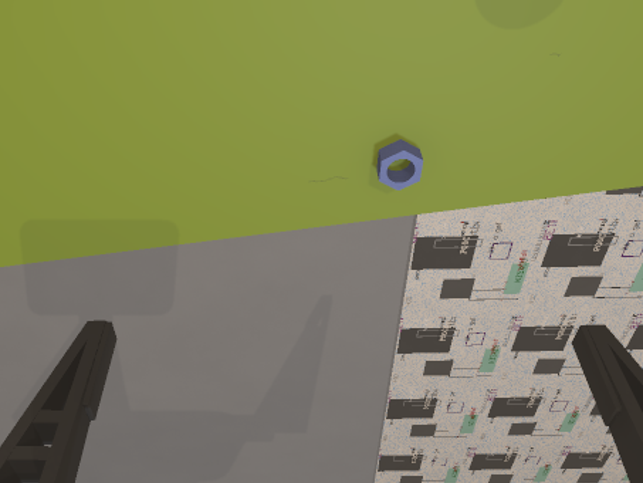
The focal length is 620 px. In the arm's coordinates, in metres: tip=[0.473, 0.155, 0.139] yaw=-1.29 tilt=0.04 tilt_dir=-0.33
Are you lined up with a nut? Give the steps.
Nut: pixel (405, 174)
Where the gripper would land: (315, 68)
Error right in the picture ≈ 0.037 m
Error up in the picture ≈ -0.042 m
Picture right, in the arm's axes = (cos(yaw), sin(yaw)) = (cos(-1.29), sin(-1.29)) = (0.277, -0.961)
Picture up, in the arm's axes = (-sin(yaw), cos(yaw)) = (0.961, 0.277)
Move = error right × picture right + error up × picture up = 0.037 × (0.277, -0.961) + (-0.042) × (0.961, 0.277) = (-0.030, -0.047) m
Target = tip + move = (0.473, 0.155) + (-0.030, -0.047) = (0.443, 0.108) m
Distance to move = √((-0.030)² + (-0.047)²) = 0.056 m
Lined up (within 0.02 m)? 0.056 ≥ 0.02, so no
